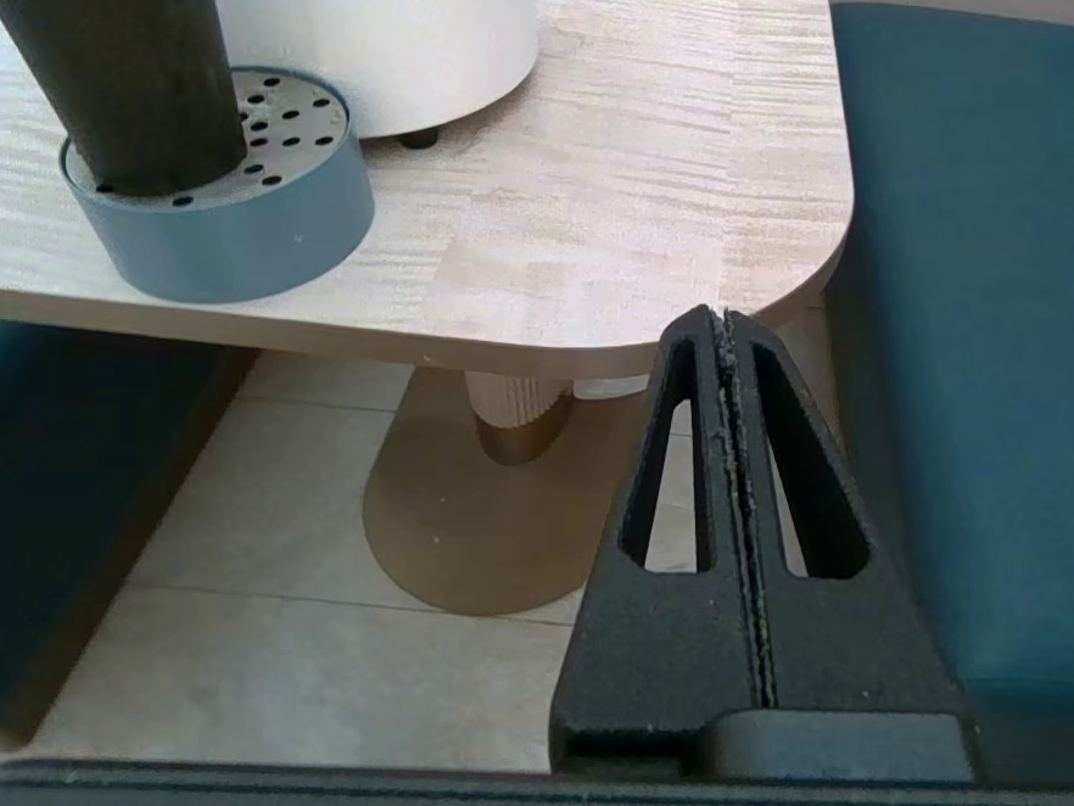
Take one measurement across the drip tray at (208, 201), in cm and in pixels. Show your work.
True size ≈ 11.2 cm
Opposite edges: (103, 246), (357, 139)
Apparent size = sqrt((357 - 103)^2 + (246 - 139)^2) = 276 px
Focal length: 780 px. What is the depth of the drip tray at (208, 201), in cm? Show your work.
Distance = focal length * true size / apparent size = 780 * 11.2 / 276 = 31.7 cm
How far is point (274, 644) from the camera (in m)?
0.94
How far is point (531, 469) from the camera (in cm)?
111.5
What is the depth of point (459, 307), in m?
0.34
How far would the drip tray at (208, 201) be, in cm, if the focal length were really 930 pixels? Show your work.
Distance = focal length * true size / apparent size = 930 * 11.2 / 276 = 37.7 cm
